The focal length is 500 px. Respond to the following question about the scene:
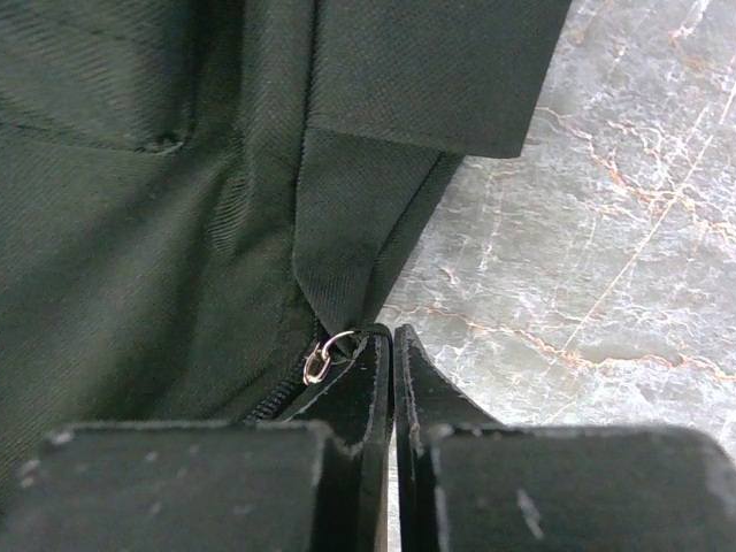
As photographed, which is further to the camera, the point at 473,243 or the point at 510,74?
the point at 473,243

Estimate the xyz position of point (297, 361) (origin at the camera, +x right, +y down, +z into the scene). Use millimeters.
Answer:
(-23, 29, 168)

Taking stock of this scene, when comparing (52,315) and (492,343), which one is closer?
(52,315)

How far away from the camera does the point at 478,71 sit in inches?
4.59

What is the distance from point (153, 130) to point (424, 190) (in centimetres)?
7.3

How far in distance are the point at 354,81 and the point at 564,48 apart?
61mm

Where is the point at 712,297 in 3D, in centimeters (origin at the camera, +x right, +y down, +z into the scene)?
(12.0, 0.7, 16.5)

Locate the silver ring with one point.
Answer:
[319,359]

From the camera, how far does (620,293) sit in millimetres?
164

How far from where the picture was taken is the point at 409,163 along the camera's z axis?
137 mm

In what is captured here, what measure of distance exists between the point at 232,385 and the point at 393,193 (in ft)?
0.279

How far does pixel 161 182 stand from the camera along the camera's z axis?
139mm

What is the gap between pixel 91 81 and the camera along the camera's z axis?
0.120 metres

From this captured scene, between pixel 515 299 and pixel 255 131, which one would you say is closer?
pixel 255 131

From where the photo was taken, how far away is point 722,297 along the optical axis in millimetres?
165

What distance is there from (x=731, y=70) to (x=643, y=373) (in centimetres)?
10.4

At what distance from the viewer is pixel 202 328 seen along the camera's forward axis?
0.531 feet

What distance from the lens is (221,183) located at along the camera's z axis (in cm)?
14.2
